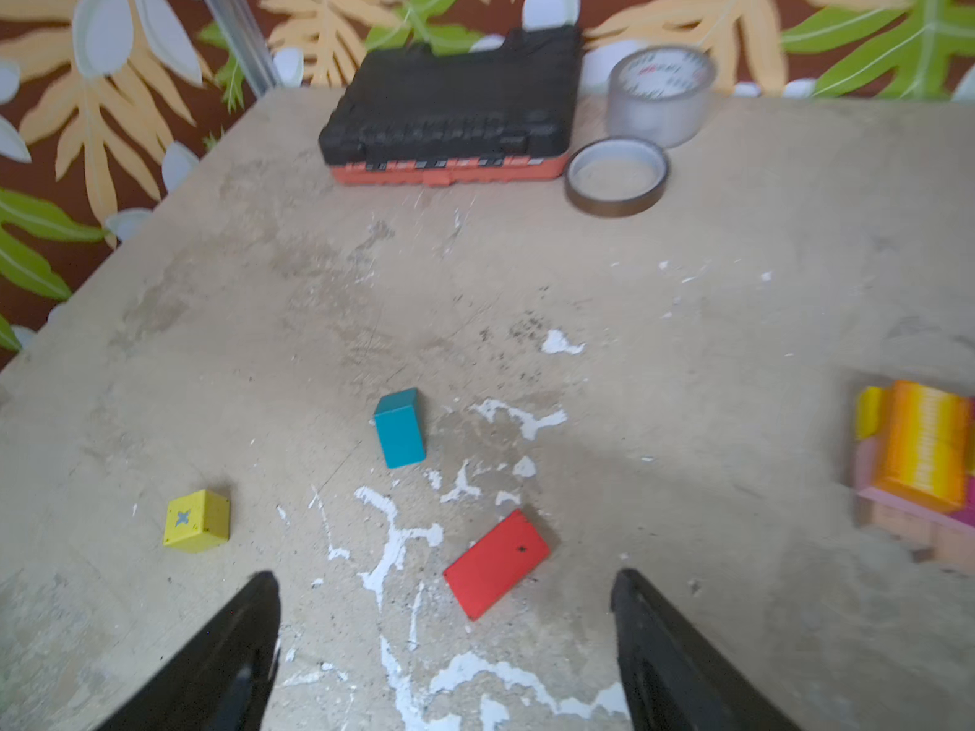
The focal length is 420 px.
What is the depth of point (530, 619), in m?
0.242
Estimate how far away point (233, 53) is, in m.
0.665
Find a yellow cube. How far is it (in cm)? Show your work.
Location: (198, 512)
Endpoints: (195, 552), (197, 492)
Apparent span = √((197 − 195)² + (552 − 492)²) = 60 px
Physical span ≈ 4.1 cm
Depth = focal length × physical span ÷ apparent span = 420 × 4.1 ÷ 60 = 28.7 cm
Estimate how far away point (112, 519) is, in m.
0.335
